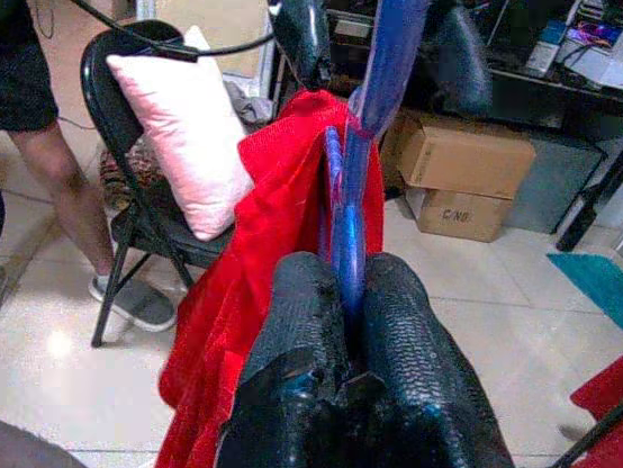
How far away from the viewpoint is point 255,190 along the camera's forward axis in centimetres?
17.0

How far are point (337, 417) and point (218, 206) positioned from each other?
88.8cm

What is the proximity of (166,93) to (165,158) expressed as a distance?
0.381ft

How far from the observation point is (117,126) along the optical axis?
2.663ft

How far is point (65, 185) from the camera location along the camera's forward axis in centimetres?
97.2

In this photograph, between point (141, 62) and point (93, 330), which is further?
point (93, 330)

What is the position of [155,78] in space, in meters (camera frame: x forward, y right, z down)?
(0.808, -0.278, -0.278)

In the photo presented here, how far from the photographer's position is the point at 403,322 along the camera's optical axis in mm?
69

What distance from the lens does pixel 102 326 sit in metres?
1.063

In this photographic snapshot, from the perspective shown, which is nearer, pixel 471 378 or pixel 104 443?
pixel 471 378

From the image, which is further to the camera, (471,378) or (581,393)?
(581,393)

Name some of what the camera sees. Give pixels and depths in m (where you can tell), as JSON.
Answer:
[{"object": "pink pillow", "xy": [190, 132], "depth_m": 0.854}, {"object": "blue wire", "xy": [386, 53]}]

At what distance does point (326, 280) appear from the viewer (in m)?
0.081

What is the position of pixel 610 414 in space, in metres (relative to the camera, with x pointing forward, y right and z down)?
(0.898, 0.598, 0.362)

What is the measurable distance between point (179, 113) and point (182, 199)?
166 millimetres

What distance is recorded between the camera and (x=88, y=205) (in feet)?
3.351

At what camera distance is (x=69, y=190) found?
981 mm

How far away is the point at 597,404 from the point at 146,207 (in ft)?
3.377
